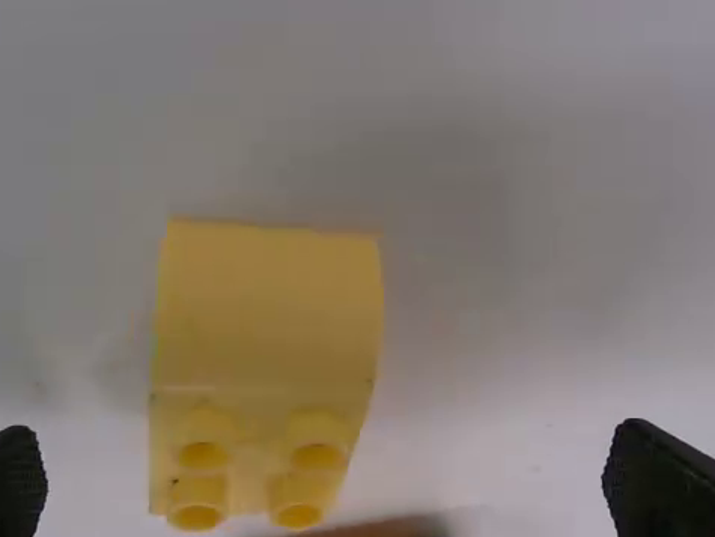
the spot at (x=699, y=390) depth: 13.5 centimeters
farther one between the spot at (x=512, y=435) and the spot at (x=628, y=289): the spot at (x=512, y=435)
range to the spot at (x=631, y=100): 8.5 centimeters
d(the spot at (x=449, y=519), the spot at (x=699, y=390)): 6.8 centimeters
